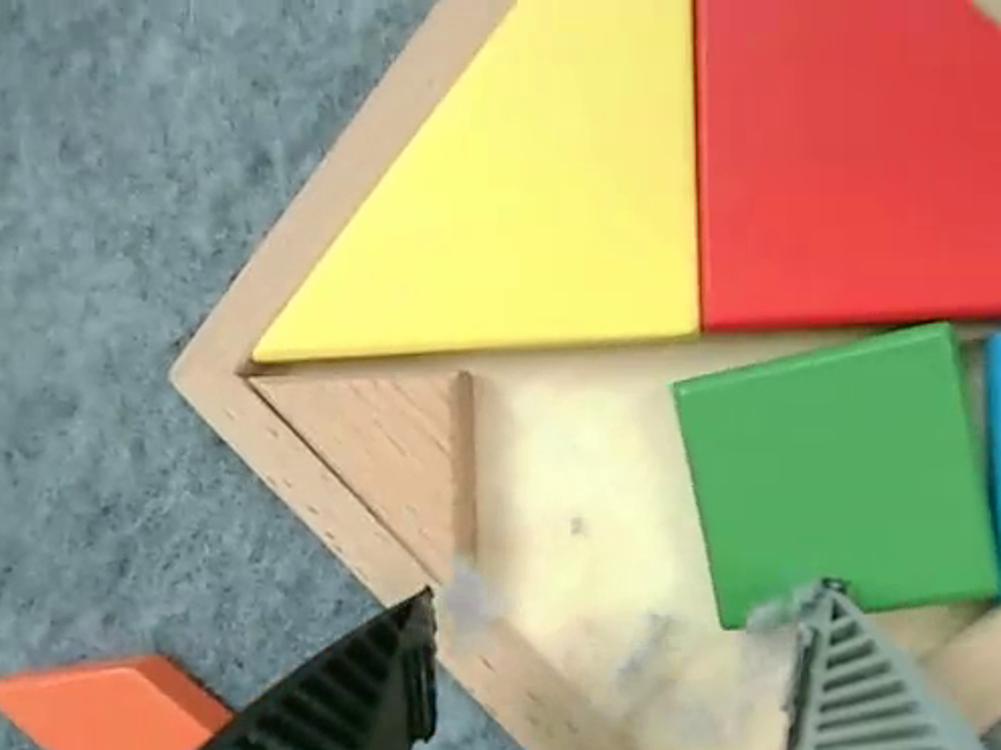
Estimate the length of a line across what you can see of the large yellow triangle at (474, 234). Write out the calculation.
Actual span ≈ 3.9 cm
Opposite edges: (466, 70), (480, 348)
Span in the image = sqrt((480 - 466)^2 + (348 - 70)^2) = 278 px
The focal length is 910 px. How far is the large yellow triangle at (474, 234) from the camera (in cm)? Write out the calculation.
Distance = focal length * actual span / span in the image = 910 * 3.9 / 278 = 12.8 cm
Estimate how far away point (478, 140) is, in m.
0.130
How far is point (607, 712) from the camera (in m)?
0.140
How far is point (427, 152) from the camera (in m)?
0.132
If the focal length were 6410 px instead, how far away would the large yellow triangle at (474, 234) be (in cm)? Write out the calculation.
Distance = focal length * actual span / span in the image = 6410 * 3.9 / 278 = 89.9 cm
